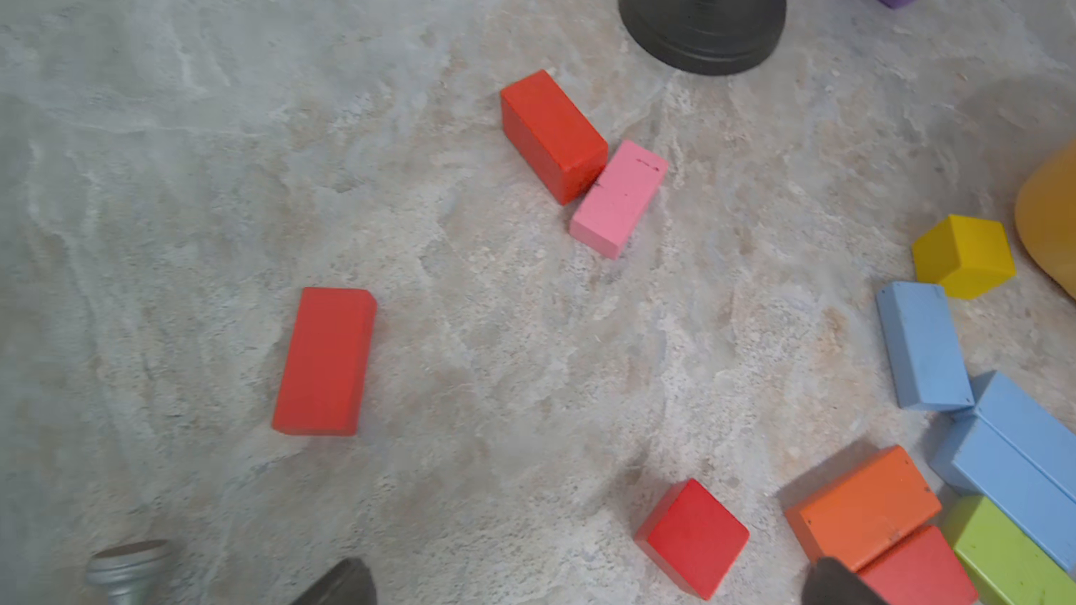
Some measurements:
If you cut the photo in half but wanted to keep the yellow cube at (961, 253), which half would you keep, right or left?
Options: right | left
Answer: right
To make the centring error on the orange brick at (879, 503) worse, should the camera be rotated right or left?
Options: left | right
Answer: left
